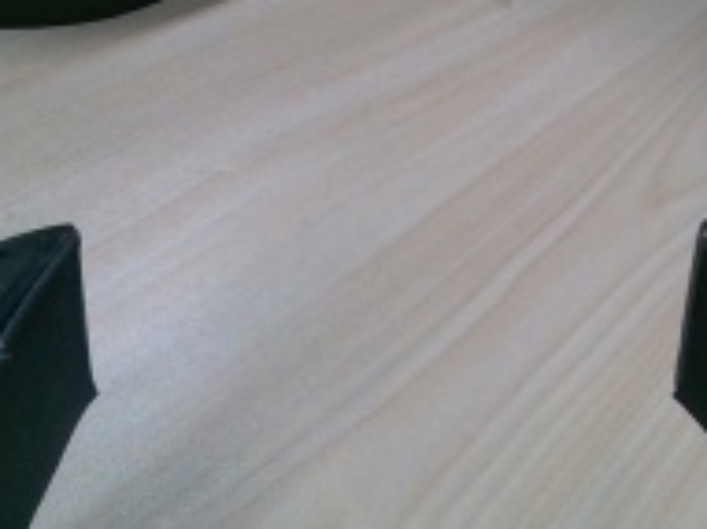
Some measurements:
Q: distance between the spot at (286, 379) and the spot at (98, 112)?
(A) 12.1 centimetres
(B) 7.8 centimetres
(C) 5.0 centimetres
(B) 7.8 centimetres
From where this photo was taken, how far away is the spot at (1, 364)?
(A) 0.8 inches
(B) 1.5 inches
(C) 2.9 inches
(C) 2.9 inches
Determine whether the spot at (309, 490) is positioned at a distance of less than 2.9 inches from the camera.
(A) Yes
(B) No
(B) No
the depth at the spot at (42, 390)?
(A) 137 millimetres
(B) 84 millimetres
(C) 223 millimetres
(B) 84 millimetres
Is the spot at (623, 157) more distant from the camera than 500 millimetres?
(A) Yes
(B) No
(B) No
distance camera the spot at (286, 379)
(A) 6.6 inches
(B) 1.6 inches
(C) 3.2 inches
(A) 6.6 inches
